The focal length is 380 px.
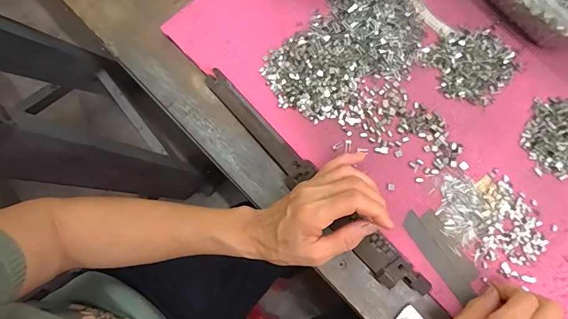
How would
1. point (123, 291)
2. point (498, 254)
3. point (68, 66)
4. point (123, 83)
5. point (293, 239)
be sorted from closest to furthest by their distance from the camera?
point (293, 239) < point (498, 254) < point (123, 291) < point (68, 66) < point (123, 83)

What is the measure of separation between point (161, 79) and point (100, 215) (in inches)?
6.49

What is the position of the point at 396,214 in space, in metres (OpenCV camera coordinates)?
(0.116, 0.057, 0.396)

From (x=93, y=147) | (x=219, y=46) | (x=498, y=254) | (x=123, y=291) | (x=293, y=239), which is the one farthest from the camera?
(x=93, y=147)

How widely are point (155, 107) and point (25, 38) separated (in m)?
0.36

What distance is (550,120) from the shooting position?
1.332 feet

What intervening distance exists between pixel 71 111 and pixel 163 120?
0.826 feet

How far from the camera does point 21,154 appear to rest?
57.9 cm

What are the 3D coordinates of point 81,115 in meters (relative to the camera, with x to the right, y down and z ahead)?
(-0.581, -0.126, 1.103)

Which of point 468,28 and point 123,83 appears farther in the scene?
point 123,83

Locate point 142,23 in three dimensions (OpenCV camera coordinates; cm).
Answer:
(-16.9, -16.2, 45.6)

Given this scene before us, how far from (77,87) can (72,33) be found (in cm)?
30.7

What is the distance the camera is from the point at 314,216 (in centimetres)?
32.5

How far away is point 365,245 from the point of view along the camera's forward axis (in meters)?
0.38

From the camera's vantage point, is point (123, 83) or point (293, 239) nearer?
point (293, 239)

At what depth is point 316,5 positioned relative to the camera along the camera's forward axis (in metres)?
0.44

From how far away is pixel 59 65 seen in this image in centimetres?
89.2

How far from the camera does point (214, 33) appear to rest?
0.43 metres

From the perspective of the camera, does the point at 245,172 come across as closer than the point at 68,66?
Yes

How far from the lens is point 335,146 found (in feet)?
1.35

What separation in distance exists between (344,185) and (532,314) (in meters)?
0.19

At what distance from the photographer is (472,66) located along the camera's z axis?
16.36 inches

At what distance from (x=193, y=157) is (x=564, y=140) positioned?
96.6 centimetres
